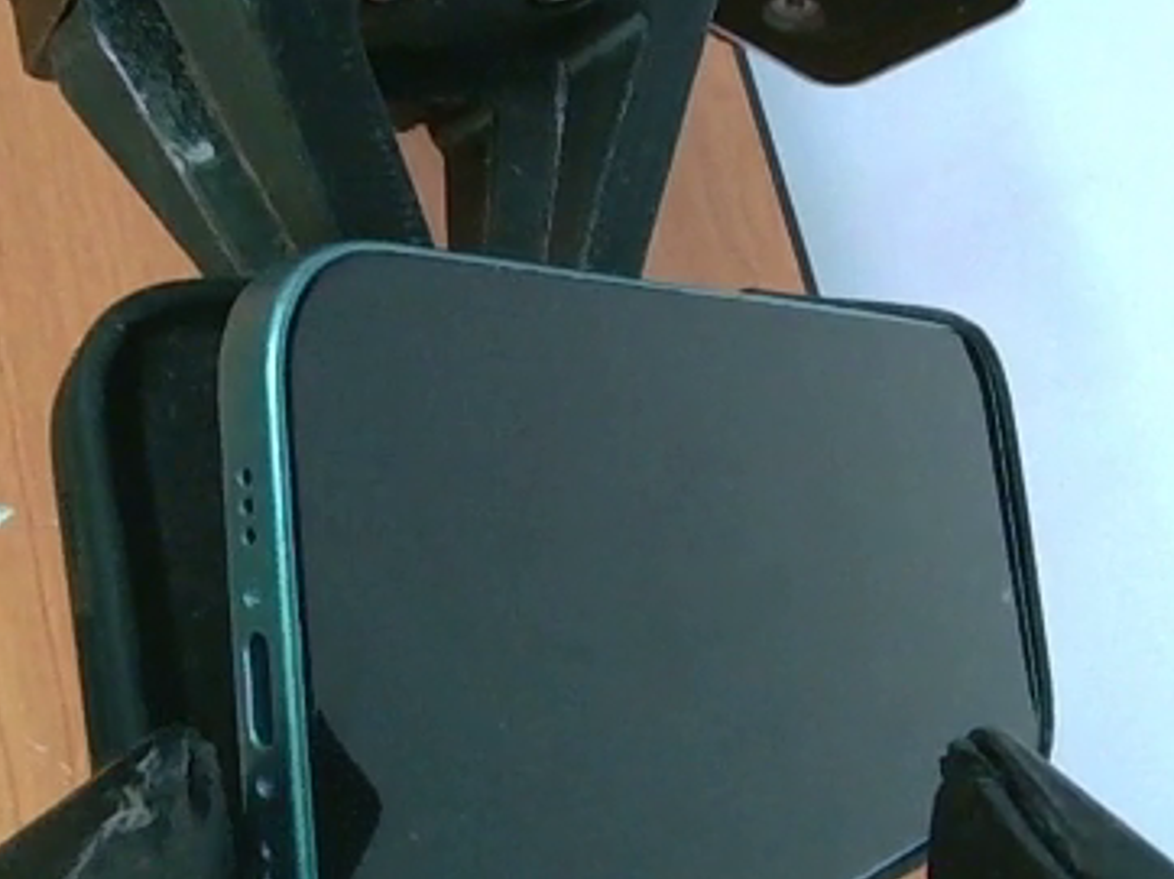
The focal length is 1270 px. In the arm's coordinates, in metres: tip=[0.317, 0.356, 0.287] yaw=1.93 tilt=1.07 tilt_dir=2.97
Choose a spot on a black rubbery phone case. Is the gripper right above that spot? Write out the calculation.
Black rubbery phone case: at (134, 420)
Going straight down, the gripper lands at: (482, 779)
Offset right in the image ≈ -0.024 m
Offset up in the image ≈ 0.030 m
Image right, in the arm's axes = (cos(yaw), sin(yaw)) = (cos(1.93), sin(1.93)) = (-0.352, 0.936)
Image up, in the arm's axes = (-sin(yaw), cos(yaw)) = (-0.936, -0.352)
Move = offset right * image right + offset up * image up = -0.024 * (-0.352, 0.936) + 0.030 * (-0.936, -0.352) = (-0.020, -0.033) m
Target = tip + move = (0.317, 0.356) + (-0.020, -0.033) = (0.297, 0.323) m
Length of the move = sqrt((-0.020)^2 + (-0.033)^2) = 0.039 m
Lined up (within 0.02 m)? 0.039 >= 0.02, so no
